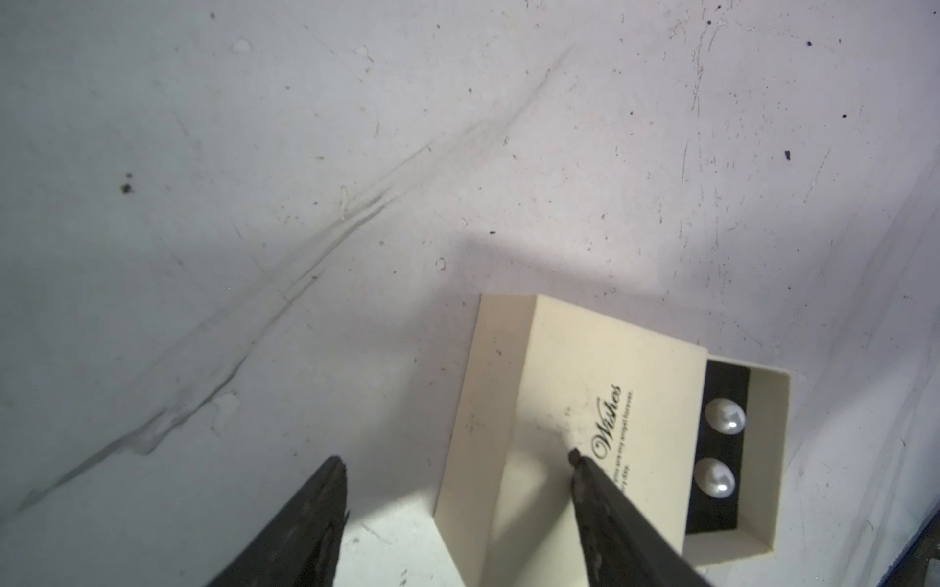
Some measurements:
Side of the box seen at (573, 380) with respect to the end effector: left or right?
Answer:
Pretty sure it's right.
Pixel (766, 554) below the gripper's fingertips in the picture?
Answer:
Yes.
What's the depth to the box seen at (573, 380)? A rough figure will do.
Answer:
Close to 0.10m.
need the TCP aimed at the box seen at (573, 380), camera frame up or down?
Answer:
Go up to aim at the box seen at (573, 380).
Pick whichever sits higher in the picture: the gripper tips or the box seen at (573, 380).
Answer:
In the picture, the box seen at (573, 380) appears higher than the gripper tips.
